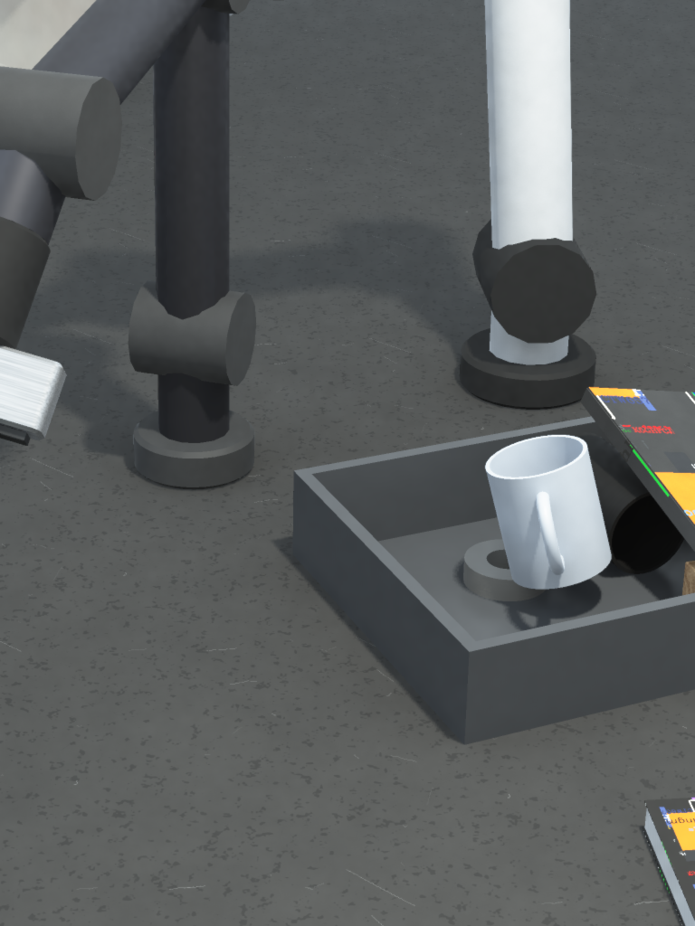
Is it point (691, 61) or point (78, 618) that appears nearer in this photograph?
point (78, 618)

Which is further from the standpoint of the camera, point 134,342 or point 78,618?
point 134,342

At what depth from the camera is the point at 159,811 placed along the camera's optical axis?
4.812 ft

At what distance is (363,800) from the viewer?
1.482m

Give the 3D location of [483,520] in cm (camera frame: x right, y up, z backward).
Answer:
(11.2, -4.7, -184.3)

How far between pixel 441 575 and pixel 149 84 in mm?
1378

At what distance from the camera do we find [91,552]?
1784mm

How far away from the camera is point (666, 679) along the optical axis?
5.253 feet

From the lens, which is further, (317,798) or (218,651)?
(218,651)

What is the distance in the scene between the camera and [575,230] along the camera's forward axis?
2.484 metres

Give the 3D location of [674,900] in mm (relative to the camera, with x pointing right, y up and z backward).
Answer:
(204, -273, -1391)

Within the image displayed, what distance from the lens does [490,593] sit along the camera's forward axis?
1722 mm

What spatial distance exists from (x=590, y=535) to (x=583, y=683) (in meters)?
0.147

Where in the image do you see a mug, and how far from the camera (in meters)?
[548,512], 1.627 meters

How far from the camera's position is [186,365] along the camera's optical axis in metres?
1.851

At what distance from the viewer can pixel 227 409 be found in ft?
6.241

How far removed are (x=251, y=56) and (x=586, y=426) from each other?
1388 mm

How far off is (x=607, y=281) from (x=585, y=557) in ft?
2.380
